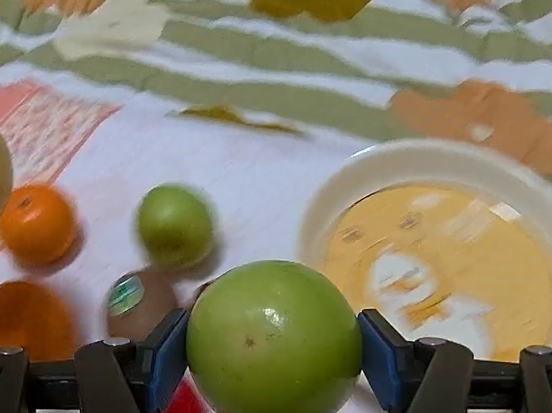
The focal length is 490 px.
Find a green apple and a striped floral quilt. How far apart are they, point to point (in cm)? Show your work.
Green apple: at (274, 374), depth ≈ 10.8 cm
Striped floral quilt: at (330, 15), depth ≈ 85.6 cm
Gap in the image plane ≈ 40.3 cm
Depth gap = 85.6 − 10.8 = 74.8 cm
Distance = √(gap in the image plane² + depth gap²) = √(40.3² + 74.8²) = 85.0 cm
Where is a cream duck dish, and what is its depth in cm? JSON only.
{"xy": [435, 272], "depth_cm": 30.2}
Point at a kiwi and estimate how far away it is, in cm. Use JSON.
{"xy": [138, 302], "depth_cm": 25.5}
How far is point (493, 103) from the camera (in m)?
0.709
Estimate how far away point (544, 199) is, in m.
0.309
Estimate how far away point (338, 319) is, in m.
0.118
